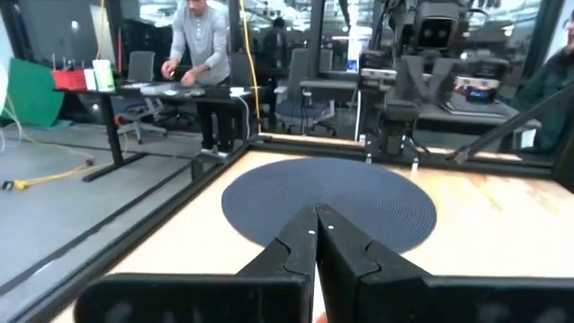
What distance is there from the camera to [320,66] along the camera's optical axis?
44.47 inches

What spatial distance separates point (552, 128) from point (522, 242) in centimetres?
37.2

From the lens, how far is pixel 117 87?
2.17 meters

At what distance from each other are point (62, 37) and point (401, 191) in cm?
451.5

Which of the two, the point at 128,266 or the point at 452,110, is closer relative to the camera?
the point at 128,266

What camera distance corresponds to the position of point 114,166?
2.72 metres

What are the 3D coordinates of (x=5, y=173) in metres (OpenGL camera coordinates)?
(-2.489, -0.077, -2.524)

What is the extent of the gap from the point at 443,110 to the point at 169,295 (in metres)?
1.10

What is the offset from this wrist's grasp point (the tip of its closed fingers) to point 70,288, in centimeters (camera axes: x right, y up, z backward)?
(-23.9, -11.0, -19.1)

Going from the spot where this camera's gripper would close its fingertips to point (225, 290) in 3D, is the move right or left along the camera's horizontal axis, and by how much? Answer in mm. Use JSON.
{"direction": "left", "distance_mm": 18}

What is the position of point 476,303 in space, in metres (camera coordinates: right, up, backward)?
(0.023, -0.017, -0.035)

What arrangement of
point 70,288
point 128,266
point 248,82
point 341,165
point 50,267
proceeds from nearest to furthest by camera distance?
point 70,288
point 128,266
point 341,165
point 50,267
point 248,82

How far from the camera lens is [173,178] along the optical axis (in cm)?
251.8

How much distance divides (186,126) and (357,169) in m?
3.50

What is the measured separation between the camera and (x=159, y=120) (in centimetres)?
377.7

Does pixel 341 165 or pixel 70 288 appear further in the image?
pixel 341 165

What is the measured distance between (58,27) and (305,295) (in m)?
4.76

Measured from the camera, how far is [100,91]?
2113mm

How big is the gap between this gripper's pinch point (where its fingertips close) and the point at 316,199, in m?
0.42

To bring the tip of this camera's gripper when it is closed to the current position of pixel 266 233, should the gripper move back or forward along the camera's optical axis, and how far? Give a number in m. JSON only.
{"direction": "forward", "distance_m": 0.312}

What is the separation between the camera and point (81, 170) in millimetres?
2635

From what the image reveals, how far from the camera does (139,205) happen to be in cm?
207.8

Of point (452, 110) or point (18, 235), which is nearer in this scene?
point (452, 110)

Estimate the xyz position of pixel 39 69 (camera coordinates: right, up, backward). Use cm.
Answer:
(-295.4, 112.7, -340.0)

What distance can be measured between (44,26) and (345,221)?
4.79 meters

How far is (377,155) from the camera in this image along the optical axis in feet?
2.32

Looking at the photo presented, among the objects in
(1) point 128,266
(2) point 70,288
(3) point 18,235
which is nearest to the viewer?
(2) point 70,288
